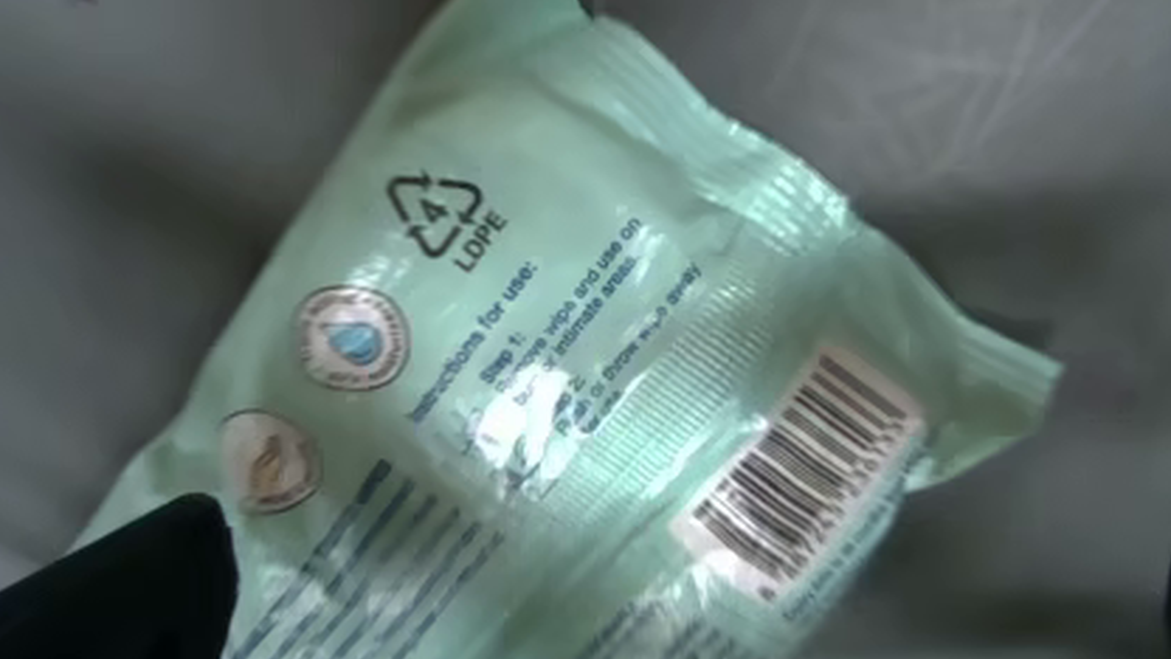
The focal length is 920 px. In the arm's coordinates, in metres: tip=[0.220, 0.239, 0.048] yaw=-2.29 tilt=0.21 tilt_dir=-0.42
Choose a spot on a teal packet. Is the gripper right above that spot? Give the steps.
Teal packet: pixel (592, 381)
Going straight down, the gripper lands at: (687, 478)
Error right in the image ~ -0.011 m
Error up in the image ~ 0.013 m
Image right, in the arm's axes = (cos(yaw), sin(yaw)) = (cos(-2.29), sin(-2.29)) = (-0.659, -0.752)
Image up, in the arm's axes = (-sin(yaw), cos(yaw)) = (0.752, -0.659)
Move = error right * image right + error up * image up = -0.011 * (-0.659, -0.752) + 0.013 * (0.752, -0.659) = (0.017, 0.000) m
Goal = tip + move = (0.220, 0.239) + (0.017, 0.000) = (0.237, 0.239) m
Length of the move = sqrt(0.017**2 + 0.000**2) = 0.017 m
Lined up (within 0.02 m)? 0.017 < 0.02, so yes
